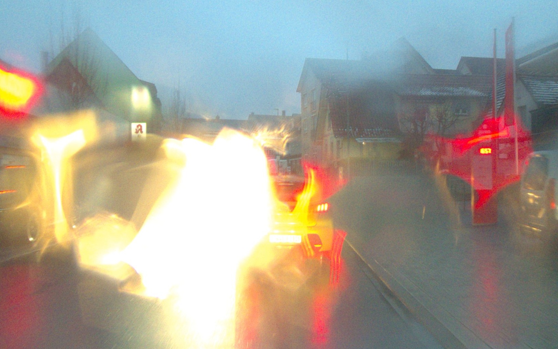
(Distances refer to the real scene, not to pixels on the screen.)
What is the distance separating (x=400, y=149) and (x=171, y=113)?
1749 centimetres

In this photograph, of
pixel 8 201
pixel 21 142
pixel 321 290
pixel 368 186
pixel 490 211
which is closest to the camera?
pixel 321 290

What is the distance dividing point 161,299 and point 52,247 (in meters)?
6.34

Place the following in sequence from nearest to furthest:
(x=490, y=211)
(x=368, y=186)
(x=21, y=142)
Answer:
(x=490, y=211)
(x=21, y=142)
(x=368, y=186)

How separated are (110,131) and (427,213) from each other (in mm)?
22276

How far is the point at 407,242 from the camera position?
38.7ft

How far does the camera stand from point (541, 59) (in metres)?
18.7

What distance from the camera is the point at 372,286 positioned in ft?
24.4

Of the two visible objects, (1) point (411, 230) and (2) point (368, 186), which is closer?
(1) point (411, 230)

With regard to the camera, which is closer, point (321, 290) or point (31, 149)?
point (321, 290)

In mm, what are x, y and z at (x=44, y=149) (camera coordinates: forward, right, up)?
(22656, -9475, 959)

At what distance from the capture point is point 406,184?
26.5m

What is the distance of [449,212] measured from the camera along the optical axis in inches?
703

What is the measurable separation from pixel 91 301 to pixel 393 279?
399 centimetres

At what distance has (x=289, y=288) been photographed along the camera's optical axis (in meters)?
8.64

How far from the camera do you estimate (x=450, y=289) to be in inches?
279

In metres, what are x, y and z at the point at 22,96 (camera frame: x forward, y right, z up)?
(20.59, -9.45, 2.73)

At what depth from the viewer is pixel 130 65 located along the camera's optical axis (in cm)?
5057

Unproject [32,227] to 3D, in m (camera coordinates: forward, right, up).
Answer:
(12.15, -5.35, -1.08)

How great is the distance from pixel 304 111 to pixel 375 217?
152ft

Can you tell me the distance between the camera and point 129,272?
8.27m

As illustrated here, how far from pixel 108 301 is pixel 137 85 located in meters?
46.5
